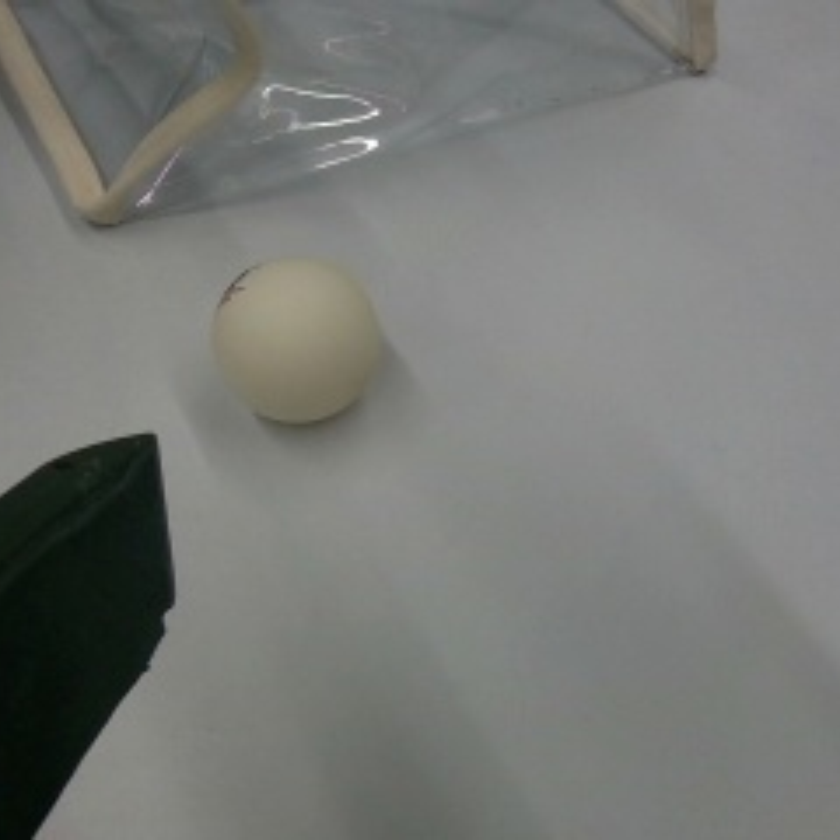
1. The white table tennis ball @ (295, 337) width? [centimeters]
3.7 centimeters
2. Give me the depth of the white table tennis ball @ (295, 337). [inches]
6.6 inches
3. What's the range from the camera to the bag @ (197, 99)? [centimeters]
21.0 centimeters
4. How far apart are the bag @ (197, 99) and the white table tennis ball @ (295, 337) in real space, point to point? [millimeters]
90 millimeters
